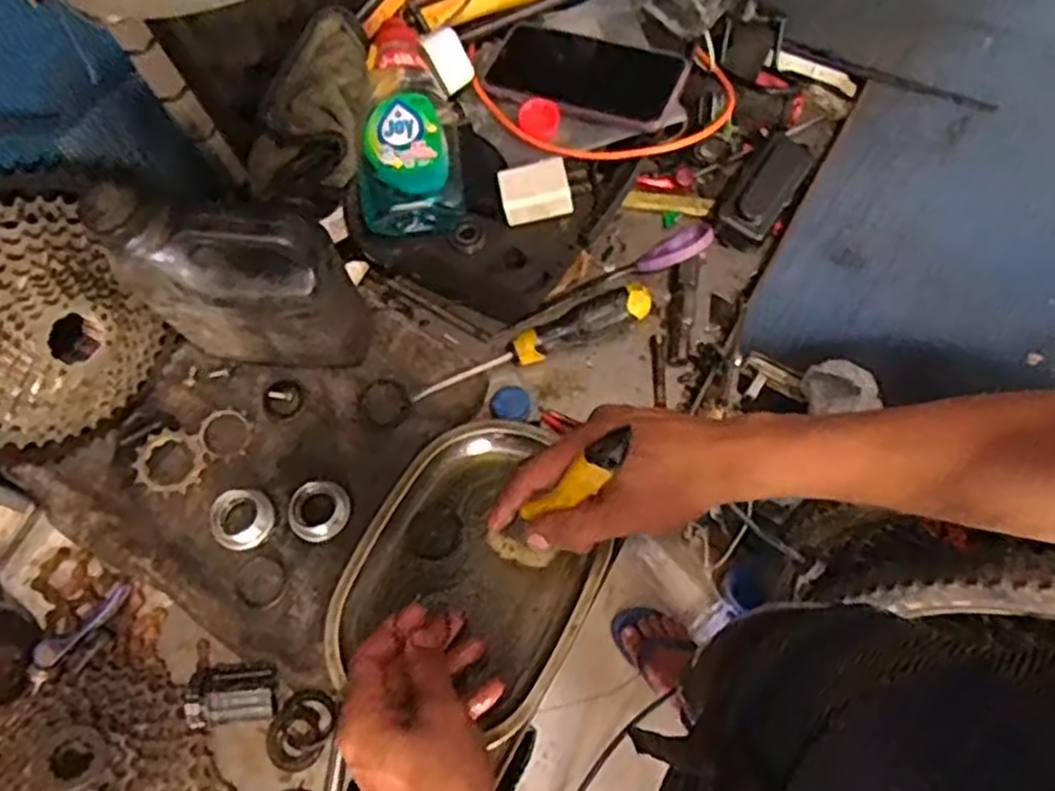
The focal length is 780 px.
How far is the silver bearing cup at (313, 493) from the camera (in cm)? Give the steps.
Edges: (287, 512), (351, 512)
Real size parallel to the image plane ≈ 4.6 cm
Apparent size = 351 - 287 = 64 px
Depth = focal length × real size / apparent size = 780 × 4.6 / 64 = 56.1 cm
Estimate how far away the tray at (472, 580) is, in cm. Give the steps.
Edges: (480, 420), (339, 693)
Real size parallel to the image plane ≈ 21.3 cm
Apparent size = √((480 - 339)² + (693 - 420)²) = 307 px
Depth = focal length × real size / apparent size = 780 × 21.3 / 307 = 54.1 cm
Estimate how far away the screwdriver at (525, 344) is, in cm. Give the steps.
Edges: (410, 397), (652, 294)
Real size parallel to the image plane ≈ 20.3 cm
Apparent size = √((652 - 410)² + (397 - 294)²) = 263 px
Depth = focal length × real size / apparent size = 780 × 20.3 / 263 = 60.2 cm
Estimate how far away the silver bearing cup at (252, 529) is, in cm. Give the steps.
Edges: (209, 520), (275, 520)
Real size parallel to the image plane ≈ 4.7 cm
Apparent size = 275 - 209 = 66 px
Depth = focal length × real size / apparent size = 780 × 4.7 / 66 = 55.5 cm
